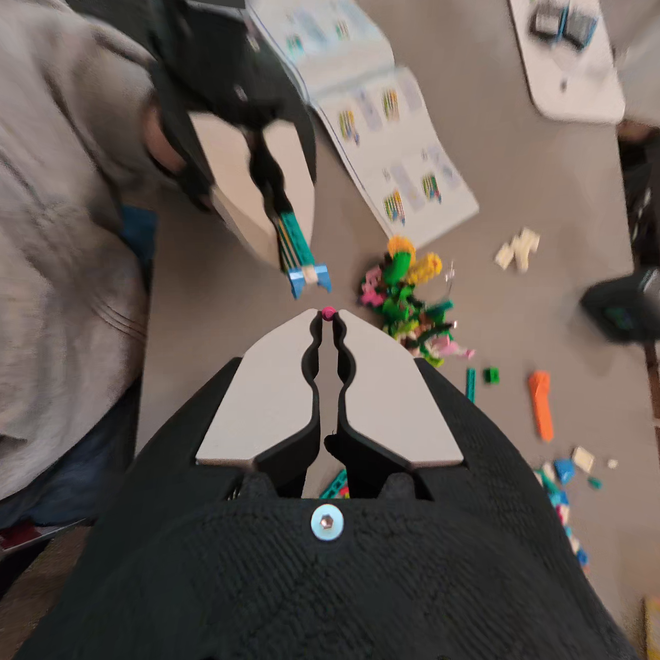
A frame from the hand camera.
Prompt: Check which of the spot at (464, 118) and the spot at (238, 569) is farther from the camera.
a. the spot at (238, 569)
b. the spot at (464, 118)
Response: b. the spot at (464, 118)

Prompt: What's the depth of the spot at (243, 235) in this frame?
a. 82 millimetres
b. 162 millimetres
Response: b. 162 millimetres

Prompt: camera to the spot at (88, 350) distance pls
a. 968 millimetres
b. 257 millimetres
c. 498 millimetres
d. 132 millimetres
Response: b. 257 millimetres

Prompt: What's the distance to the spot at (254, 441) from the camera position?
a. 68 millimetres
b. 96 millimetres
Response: a. 68 millimetres

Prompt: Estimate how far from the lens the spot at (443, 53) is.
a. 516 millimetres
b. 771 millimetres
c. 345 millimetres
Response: c. 345 millimetres

